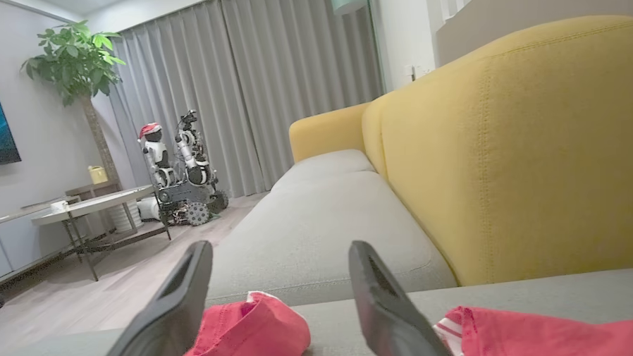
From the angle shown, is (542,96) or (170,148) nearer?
(542,96)

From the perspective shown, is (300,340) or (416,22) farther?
(416,22)

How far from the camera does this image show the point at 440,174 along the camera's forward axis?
2.274 ft

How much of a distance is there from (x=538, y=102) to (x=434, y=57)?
4.509 ft

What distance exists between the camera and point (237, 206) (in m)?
3.39

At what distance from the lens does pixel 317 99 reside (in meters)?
3.69

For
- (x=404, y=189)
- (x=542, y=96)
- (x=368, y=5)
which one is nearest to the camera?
(x=542, y=96)

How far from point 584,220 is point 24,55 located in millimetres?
3820

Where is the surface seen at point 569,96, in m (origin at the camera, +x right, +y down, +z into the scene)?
(0.330, -0.104, 0.503)

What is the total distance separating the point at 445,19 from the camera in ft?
5.49

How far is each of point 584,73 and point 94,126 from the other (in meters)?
3.72

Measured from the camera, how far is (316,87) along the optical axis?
12.062 ft

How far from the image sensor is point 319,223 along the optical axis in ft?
2.89

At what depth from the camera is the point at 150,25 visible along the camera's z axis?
3669 mm

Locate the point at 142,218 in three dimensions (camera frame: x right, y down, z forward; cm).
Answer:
(-185.4, 41.9, 352.6)

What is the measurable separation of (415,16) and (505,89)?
1628mm

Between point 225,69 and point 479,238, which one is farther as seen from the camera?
point 225,69

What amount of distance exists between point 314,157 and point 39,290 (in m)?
2.15

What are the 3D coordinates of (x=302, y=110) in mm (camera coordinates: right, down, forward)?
(-158, -689, 3720)

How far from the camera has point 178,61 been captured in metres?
3.71

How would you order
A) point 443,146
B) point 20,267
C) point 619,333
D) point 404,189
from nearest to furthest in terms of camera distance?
1. point 619,333
2. point 443,146
3. point 404,189
4. point 20,267

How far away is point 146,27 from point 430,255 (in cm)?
400.0

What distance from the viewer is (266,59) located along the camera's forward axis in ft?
12.04
